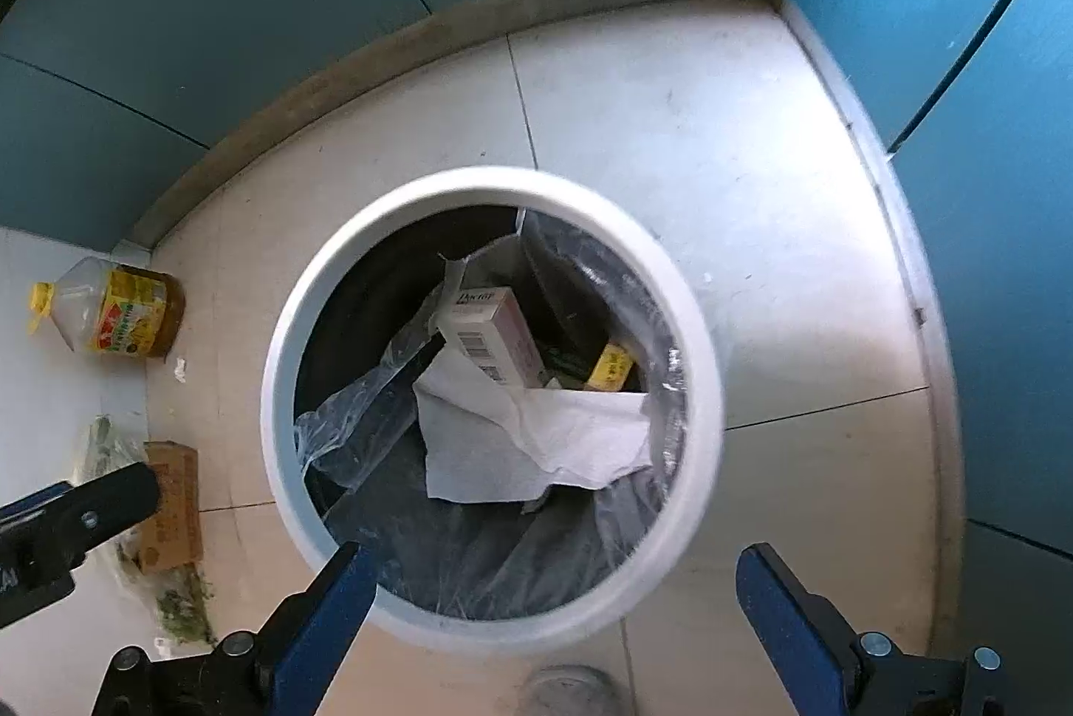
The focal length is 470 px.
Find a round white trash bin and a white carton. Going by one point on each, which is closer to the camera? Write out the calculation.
Round white trash bin: at (552, 195), depth ≈ 19.1 cm
White carton: at (486, 325), depth ≈ 27.5 cm
Comparison: 19.1 < 27.5
Answer: round white trash bin
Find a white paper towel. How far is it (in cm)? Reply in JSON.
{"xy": [498, 442], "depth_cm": 32.5}
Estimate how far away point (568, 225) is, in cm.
20.7
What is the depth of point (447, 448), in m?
0.331
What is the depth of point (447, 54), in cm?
48.6
